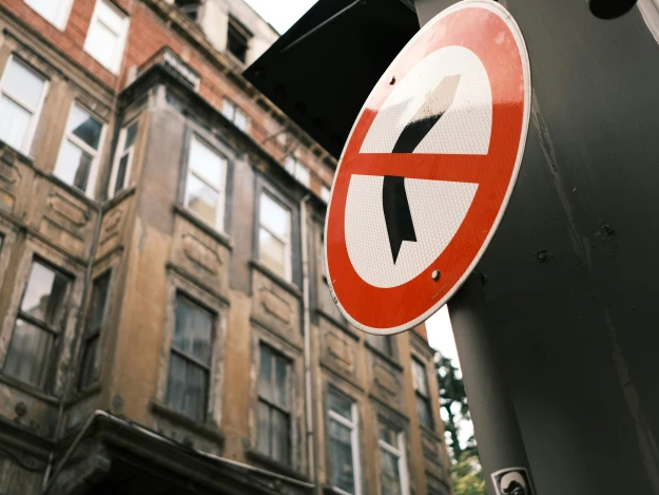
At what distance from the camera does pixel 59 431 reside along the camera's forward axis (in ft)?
28.8

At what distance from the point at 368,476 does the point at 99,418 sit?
21.7 ft

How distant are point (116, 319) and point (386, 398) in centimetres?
742

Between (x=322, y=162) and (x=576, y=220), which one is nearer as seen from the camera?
(x=576, y=220)

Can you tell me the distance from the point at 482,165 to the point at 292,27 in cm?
260

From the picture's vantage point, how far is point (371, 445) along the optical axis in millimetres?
13468

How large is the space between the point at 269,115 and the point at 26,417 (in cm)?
1187

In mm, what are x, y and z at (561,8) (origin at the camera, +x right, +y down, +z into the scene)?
(818, -841, 2333)

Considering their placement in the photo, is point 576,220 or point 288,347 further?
point 288,347

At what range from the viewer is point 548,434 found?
170cm

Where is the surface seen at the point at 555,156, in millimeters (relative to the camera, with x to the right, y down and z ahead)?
(711, -286, 2079)

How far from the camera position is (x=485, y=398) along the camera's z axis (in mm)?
1178

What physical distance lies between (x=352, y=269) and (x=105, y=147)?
11.7m

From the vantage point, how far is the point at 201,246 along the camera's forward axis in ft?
38.6

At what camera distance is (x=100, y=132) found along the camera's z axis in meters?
12.5

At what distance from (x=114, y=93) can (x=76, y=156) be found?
6.85 ft

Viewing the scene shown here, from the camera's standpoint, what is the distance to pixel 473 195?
4.60ft

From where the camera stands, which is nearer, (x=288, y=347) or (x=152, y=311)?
(x=152, y=311)

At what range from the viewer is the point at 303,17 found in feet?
12.1

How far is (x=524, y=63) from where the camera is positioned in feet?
4.70

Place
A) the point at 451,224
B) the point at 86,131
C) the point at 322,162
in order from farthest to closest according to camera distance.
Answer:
1. the point at 322,162
2. the point at 86,131
3. the point at 451,224

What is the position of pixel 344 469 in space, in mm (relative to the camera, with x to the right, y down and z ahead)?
(282, 4289, 12526)

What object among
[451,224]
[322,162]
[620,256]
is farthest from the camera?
[322,162]
